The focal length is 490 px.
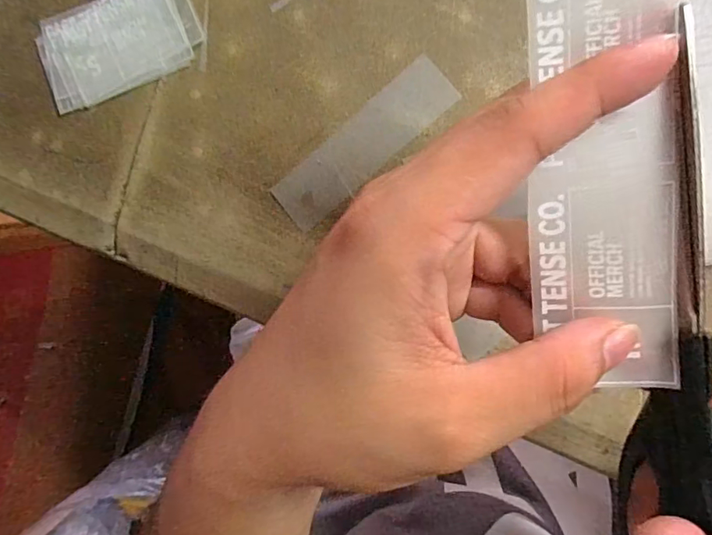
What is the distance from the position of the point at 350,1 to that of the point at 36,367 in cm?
73.6

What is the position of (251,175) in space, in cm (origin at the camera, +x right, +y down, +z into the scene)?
(-4.7, -4.2, 22.3)

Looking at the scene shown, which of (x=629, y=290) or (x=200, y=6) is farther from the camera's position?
(x=200, y=6)

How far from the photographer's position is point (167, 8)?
21.5cm

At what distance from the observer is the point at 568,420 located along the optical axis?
21.5 centimetres

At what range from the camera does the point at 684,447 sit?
13.7cm

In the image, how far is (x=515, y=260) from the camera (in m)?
0.148

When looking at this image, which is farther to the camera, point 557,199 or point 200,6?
point 200,6

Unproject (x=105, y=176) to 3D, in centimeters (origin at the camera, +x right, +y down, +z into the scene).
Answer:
(-11.6, -4.3, 23.5)

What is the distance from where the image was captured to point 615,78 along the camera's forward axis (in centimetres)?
11.0

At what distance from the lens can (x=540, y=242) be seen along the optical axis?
139 mm

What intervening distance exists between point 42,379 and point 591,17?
33.20 inches

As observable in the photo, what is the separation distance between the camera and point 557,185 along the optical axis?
5.29 inches

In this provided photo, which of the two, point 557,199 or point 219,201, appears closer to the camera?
point 557,199

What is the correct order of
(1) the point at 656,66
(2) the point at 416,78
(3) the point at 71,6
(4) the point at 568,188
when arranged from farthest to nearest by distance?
1. (3) the point at 71,6
2. (2) the point at 416,78
3. (4) the point at 568,188
4. (1) the point at 656,66

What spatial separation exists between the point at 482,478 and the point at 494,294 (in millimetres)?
256

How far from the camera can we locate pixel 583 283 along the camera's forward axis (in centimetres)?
13.8

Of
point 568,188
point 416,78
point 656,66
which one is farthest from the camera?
point 416,78

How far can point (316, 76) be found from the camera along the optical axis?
0.212m

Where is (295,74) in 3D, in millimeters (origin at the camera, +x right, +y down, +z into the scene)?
(-26, -84, 213)

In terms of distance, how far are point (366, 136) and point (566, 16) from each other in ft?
0.342
